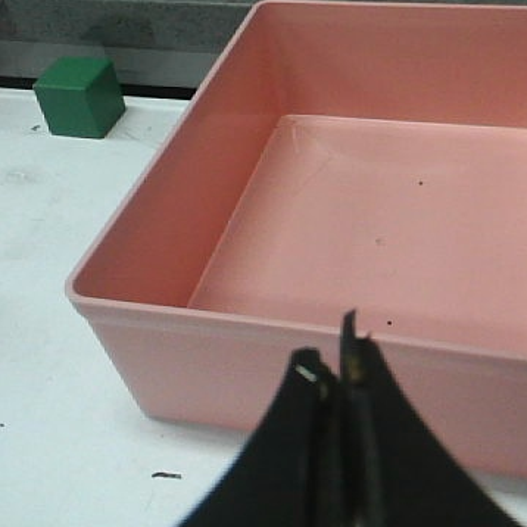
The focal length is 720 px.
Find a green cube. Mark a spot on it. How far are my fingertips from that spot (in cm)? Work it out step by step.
Where the fingertips would meet: pixel (342, 402), depth ≈ 11.7 cm
Green cube: pixel (78, 92), depth ≈ 58.6 cm
Ahead = object depth - fingertip depth = 58.6 - 11.7 = 46.9 cm
Right of the fingertips ≈ -20.0 cm
Down from the fingertips ≈ -12.2 cm
Straight-line distance = √(ahead² + right² + down²) = √(46.9² + (-20.0)² + (-12.2)²) = 52.4 cm
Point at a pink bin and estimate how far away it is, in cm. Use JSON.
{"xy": [382, 161], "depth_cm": 55.9}
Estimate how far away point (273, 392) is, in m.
0.348
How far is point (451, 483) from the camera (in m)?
0.075
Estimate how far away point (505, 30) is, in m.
0.530
